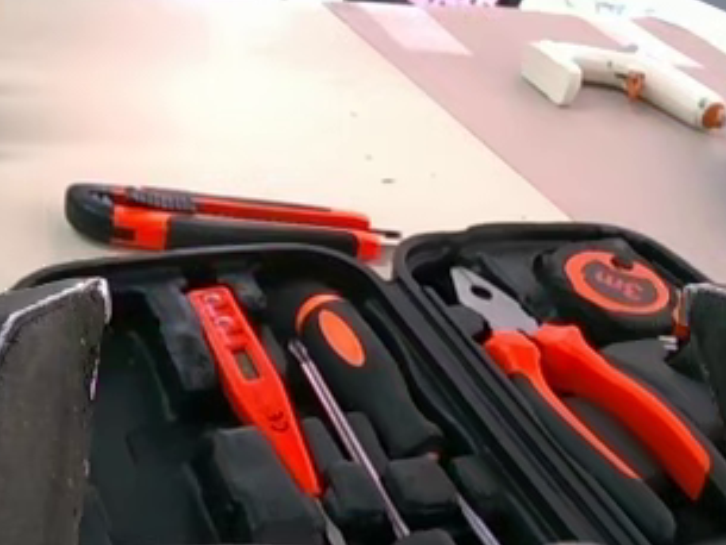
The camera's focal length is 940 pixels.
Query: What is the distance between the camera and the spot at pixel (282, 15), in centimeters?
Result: approx. 73.3 centimeters
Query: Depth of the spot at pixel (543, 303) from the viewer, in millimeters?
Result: approx. 380 millimeters
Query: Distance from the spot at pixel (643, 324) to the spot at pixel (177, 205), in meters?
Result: approx. 0.198 meters
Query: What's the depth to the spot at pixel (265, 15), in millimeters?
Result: approx. 725 millimeters
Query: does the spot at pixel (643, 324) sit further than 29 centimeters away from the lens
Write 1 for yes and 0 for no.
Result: 1
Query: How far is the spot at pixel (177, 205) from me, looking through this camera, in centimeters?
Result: approx. 40.0 centimeters
